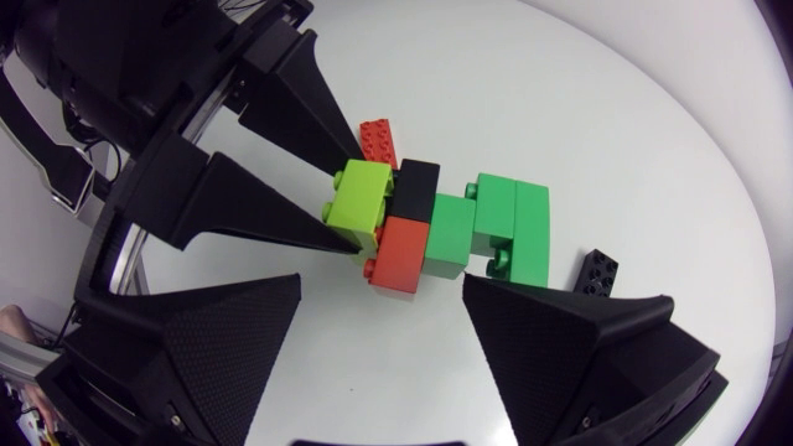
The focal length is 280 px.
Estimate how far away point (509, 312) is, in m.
0.07
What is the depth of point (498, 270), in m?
0.12
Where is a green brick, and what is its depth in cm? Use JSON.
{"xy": [447, 252], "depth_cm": 11.4}
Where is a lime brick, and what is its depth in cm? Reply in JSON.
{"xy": [353, 214], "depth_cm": 10.7}
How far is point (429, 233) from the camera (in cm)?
11.8
